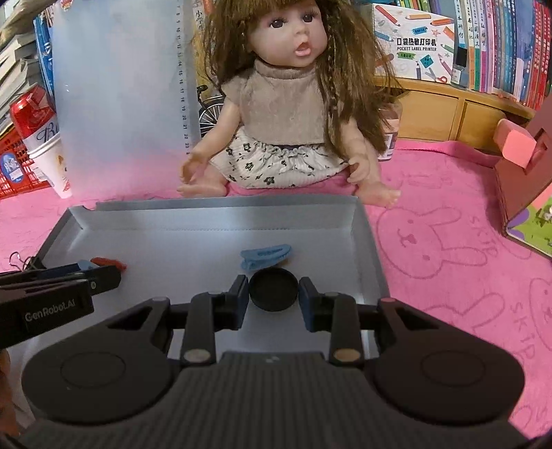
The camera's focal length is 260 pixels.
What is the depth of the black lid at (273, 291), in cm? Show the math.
Physical size: about 3.1 cm
Edge pixels: (273, 266), (273, 311)
Size in the image = 311 - 266 = 45 px
Distance from the camera = focal length * physical size / size in the image = 260 * 3.1 / 45 = 17.9 cm
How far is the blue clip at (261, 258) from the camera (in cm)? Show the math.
Physical size: about 3.5 cm
Edge pixels: (242, 261), (289, 254)
Size in the image = sqrt((289 - 242)^2 + (261 - 254)^2) = 48 px
Distance from the camera = focal length * physical size / size in the image = 260 * 3.5 / 48 = 19.0 cm
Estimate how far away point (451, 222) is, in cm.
20.6
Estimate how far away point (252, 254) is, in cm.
18.9
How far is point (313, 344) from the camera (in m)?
0.14
